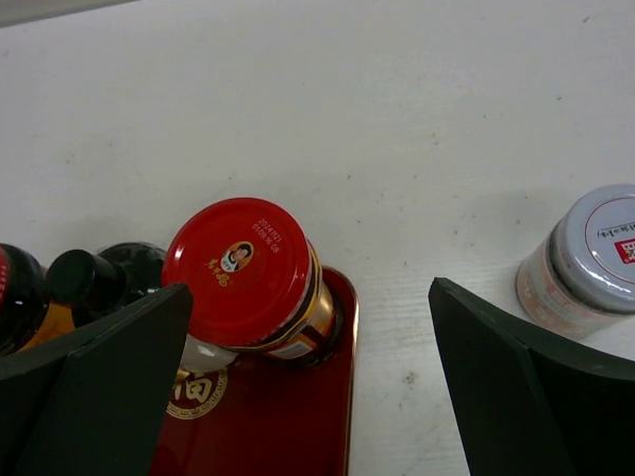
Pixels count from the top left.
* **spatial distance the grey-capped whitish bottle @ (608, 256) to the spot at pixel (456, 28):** 277 millimetres
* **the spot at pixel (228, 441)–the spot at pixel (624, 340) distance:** 265 millimetres
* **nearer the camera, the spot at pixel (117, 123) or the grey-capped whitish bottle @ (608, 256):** the grey-capped whitish bottle @ (608, 256)
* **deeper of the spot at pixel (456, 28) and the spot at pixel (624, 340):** the spot at pixel (456, 28)
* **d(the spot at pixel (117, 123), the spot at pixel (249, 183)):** 163 millimetres
